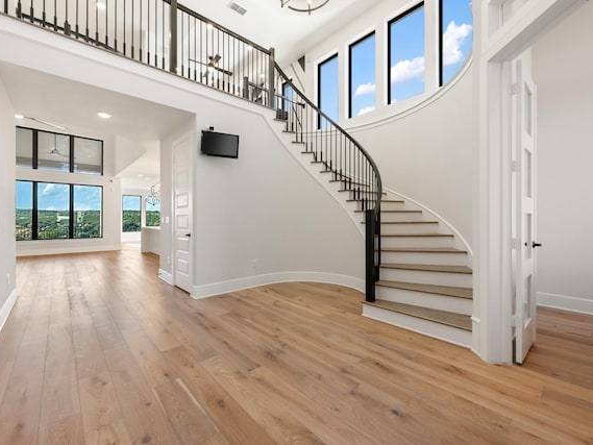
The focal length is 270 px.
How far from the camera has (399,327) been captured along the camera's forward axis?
2.79m

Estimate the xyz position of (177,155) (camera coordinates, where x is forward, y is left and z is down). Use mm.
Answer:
(4386, 1972, -1105)

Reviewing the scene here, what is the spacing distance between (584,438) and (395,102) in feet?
17.5

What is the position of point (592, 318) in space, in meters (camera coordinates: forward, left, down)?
(3.07, -3.26, 1.06)

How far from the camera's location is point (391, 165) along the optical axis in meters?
5.25

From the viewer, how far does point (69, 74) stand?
2782 millimetres

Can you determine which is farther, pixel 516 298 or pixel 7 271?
pixel 7 271

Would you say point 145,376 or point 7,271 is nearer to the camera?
point 145,376

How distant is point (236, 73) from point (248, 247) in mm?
7594

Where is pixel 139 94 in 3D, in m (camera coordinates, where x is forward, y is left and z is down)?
(3.25, 1.94, -1.58)

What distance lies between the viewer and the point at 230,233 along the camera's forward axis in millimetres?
4134

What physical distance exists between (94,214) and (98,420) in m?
9.89

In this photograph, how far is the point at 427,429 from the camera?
4.77 ft

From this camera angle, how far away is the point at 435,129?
14.7 feet

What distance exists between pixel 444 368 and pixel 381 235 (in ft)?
6.85

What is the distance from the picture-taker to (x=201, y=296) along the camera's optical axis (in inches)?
148

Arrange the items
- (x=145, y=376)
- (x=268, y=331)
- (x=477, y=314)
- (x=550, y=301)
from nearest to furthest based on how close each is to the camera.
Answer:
(x=145, y=376) < (x=477, y=314) < (x=268, y=331) < (x=550, y=301)

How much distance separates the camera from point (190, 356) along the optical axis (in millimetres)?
2156

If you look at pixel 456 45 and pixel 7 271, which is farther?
pixel 456 45

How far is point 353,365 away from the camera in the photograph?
6.81ft

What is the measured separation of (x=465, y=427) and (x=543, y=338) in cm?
180

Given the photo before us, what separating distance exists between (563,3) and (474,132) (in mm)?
874

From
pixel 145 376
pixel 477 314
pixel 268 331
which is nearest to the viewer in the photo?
pixel 145 376
